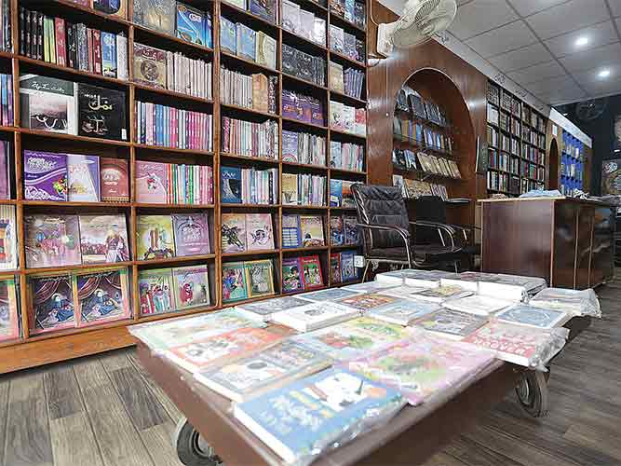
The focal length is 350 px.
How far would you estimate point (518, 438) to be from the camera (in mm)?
1082

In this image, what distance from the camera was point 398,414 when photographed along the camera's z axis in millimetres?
545

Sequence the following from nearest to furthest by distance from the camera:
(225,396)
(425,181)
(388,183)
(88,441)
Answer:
(225,396), (88,441), (388,183), (425,181)

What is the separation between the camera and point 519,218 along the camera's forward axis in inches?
107

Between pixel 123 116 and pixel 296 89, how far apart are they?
1406mm

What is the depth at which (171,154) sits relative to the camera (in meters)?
2.38

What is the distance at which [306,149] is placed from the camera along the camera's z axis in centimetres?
282

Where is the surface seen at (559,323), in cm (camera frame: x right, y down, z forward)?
(70, 26, 95)

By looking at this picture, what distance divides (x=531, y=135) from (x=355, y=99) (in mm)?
4593

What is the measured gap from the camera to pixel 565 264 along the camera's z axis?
2.66 m

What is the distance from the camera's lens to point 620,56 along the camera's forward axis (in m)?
4.87

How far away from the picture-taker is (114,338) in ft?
6.28

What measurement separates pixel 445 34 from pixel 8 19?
4.12 meters

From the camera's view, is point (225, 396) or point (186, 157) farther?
point (186, 157)

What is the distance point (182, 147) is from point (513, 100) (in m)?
5.43

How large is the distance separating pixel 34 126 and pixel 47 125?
0.05 metres

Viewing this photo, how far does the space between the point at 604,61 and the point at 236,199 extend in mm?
6030

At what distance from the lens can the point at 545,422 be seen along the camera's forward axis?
45.7 inches

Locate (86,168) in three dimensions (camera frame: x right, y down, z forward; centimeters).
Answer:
(-118, -34, 192)

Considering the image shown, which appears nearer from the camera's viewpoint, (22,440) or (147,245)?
(22,440)

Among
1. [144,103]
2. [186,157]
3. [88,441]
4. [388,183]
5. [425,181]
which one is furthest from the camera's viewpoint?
[425,181]

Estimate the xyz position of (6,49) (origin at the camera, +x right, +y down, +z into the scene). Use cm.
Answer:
(-138, -83, 168)

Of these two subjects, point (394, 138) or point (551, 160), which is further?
point (551, 160)
